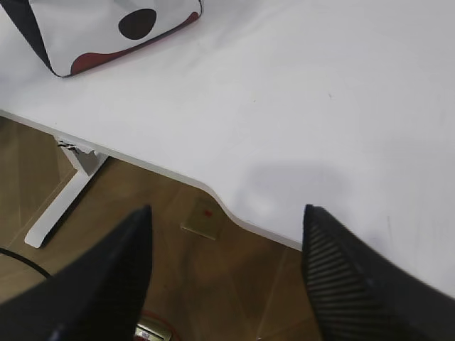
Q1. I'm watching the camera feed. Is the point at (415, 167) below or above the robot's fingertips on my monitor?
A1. Above.

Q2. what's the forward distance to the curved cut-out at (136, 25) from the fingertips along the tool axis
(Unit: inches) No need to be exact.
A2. About 16 inches.

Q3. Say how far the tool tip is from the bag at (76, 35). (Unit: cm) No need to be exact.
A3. About 40 centimeters.

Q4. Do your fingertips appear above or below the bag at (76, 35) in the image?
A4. Below.

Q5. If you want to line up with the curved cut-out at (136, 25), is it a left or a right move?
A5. Left.

